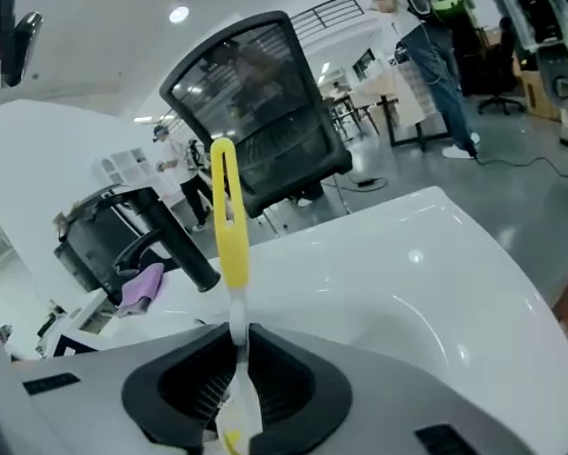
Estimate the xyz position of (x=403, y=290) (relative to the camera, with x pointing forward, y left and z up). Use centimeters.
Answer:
(13.5, -10.1, -5.0)

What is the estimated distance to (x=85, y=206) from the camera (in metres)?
0.77

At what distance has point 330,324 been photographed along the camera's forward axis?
5.90 inches

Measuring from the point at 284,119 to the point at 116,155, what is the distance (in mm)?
3148

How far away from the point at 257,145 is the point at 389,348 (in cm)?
68.4

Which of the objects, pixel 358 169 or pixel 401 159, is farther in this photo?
pixel 358 169

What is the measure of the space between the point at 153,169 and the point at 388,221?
3.69 metres

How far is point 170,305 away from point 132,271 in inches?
6.15

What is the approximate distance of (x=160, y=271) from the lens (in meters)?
0.36

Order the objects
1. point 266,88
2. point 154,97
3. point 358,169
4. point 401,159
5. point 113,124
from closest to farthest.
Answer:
point 266,88
point 401,159
point 358,169
point 113,124
point 154,97

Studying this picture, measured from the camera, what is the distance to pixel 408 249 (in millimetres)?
161

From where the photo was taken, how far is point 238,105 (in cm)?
53.4

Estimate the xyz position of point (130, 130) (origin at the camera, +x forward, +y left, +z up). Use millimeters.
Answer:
(2445, 2869, 1976)

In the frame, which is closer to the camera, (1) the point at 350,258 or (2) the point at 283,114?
(1) the point at 350,258

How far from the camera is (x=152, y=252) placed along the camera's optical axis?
118.4 centimetres

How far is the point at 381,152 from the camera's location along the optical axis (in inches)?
71.07

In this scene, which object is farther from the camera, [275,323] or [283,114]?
[283,114]

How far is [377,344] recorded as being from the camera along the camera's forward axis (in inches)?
4.66

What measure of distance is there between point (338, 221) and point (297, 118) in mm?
536

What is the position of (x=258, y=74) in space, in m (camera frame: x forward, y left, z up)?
(0.479, 0.061, 0.494)

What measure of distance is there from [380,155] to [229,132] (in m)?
1.73

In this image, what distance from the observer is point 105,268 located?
883 mm

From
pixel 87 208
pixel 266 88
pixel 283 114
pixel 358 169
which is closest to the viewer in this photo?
pixel 266 88
